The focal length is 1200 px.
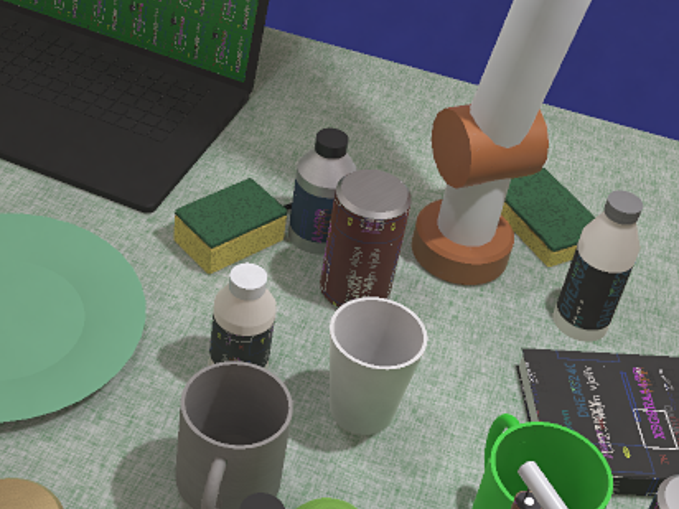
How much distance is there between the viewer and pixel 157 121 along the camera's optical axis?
4.104 ft

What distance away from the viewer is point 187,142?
123.3cm

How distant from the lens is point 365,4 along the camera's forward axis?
2.85 metres

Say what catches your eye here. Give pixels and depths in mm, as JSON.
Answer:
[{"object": "sponge", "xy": [229, 224], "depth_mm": 1107}, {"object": "mug", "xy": [491, 506], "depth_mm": 850}, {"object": "cup", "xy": [376, 343], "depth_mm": 1008}]

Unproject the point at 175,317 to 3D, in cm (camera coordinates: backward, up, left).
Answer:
(-106.6, -5.6, 14.6)

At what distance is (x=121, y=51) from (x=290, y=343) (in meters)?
0.46

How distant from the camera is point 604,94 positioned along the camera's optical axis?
2.69 metres

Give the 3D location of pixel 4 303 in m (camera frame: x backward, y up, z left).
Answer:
(-1.044, -0.044, 0.293)

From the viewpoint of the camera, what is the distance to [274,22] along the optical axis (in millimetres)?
2735

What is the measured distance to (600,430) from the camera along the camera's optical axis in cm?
100.7

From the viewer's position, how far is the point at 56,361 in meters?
1.00

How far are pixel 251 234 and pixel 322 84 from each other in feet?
1.01

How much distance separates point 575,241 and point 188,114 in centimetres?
42.1

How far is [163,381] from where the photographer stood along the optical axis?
1.01 m
